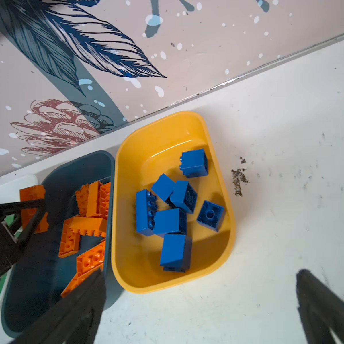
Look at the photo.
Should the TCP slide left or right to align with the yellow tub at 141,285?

Left, as far as I can tell.

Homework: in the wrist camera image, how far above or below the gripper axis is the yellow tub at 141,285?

13 centimetres down in the wrist view.

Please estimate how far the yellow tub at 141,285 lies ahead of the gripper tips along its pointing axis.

Around 8 centimetres forward.

